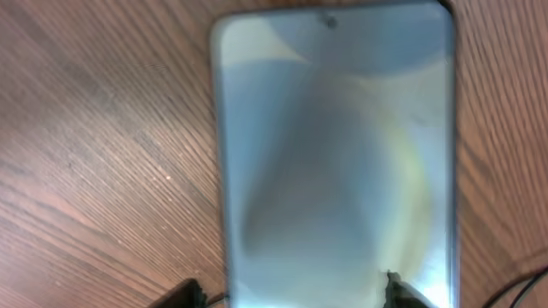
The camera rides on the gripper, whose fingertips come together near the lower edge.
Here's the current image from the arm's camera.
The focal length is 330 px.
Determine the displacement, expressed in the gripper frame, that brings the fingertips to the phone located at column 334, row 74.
Shift 23 millimeters to the right, 43 millimeters up and 134 millimeters forward.
